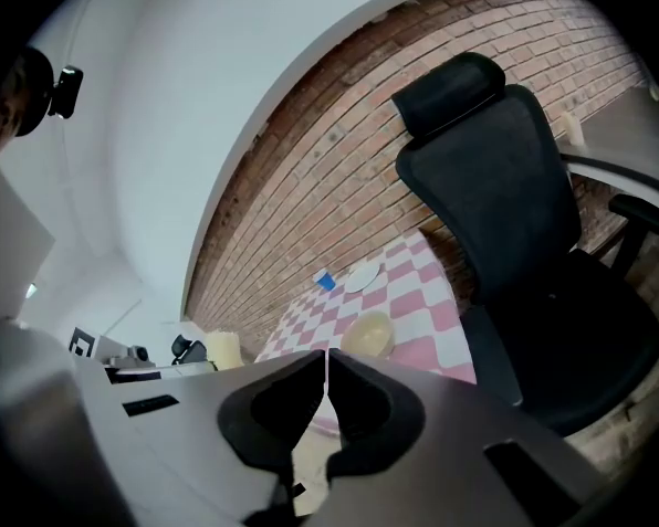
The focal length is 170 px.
Give me the range from the camera to the spot at (472,317).
a) 31.6 cm b) 305.8 cm c) 67.3 cm d) 143.5 cm

a

Which object lies further away from the lens, the spot at (213,298) or the bowl located at (369,334)?
a) the spot at (213,298) b) the bowl located at (369,334)

a

In three-dimensional space, how far apart are the spot at (177,318) and the bowl located at (369,334)?
a) 429.3 cm b) 299.9 cm

b

Measure the straight-line distance from the spot at (359,344) to the spot at (437,170).
a) 48.6 cm b) 76.4 cm

a

